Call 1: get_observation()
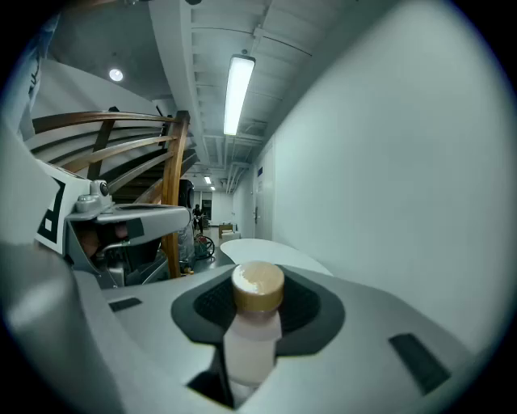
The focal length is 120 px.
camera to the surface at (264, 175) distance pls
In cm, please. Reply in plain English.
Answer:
Depth: 147.3 cm.
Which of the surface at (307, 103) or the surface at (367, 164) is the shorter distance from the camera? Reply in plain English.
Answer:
Should be the surface at (367, 164).
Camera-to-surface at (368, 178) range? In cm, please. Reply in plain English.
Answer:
That's 35.9 cm.
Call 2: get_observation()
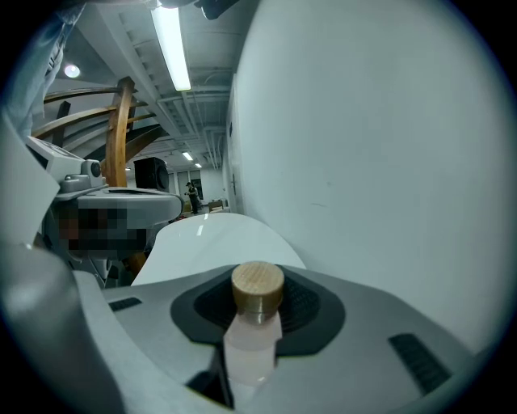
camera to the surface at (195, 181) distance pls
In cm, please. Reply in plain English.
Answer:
That's 344.2 cm.
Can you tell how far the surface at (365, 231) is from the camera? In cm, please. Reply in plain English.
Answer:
Close to 13.2 cm.
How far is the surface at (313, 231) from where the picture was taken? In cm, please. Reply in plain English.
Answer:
Looks like 24.5 cm.
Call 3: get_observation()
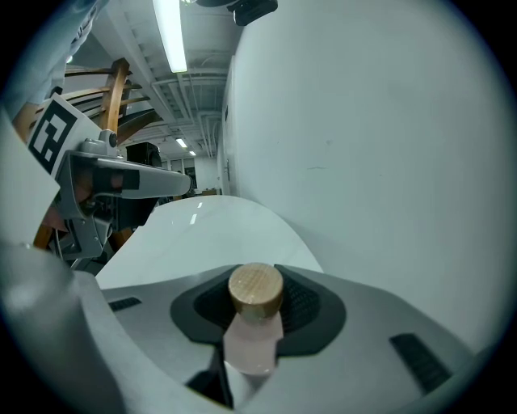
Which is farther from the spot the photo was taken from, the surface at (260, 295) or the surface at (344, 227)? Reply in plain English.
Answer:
I'd go with the surface at (344, 227).
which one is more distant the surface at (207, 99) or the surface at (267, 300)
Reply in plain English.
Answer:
The surface at (207, 99).
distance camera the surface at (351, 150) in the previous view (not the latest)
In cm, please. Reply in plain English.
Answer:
13.7 cm.
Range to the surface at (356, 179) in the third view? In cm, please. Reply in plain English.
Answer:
About 14.9 cm from the camera.
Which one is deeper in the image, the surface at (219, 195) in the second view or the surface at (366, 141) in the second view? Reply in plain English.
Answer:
That would be the surface at (219, 195) in the second view.
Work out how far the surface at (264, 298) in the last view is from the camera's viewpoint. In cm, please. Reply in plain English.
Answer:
Depth: 6.9 cm.
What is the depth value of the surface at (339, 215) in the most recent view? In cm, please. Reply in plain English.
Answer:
That's 18.4 cm.
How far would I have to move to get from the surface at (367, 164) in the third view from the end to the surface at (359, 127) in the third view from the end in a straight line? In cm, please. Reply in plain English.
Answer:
Best guess: 16.5 cm.
